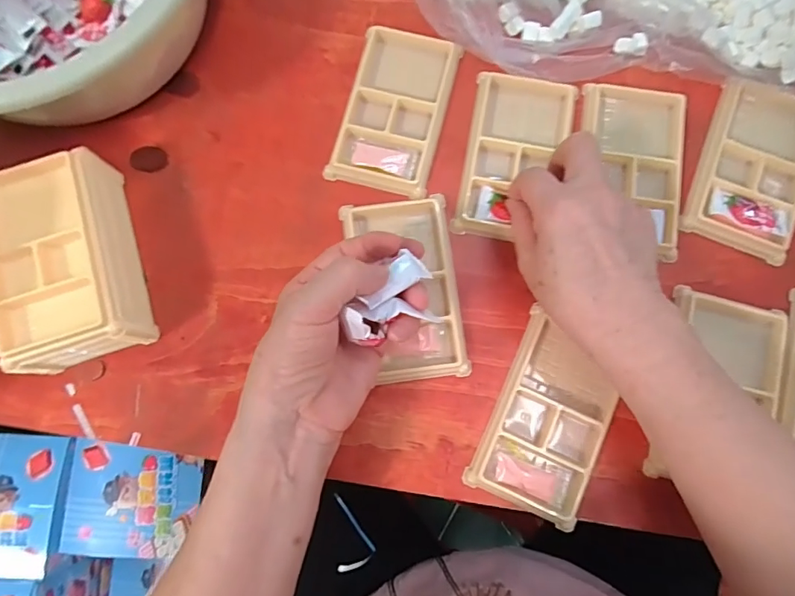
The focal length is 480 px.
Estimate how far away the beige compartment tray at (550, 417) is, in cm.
33.6
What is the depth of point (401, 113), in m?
0.373
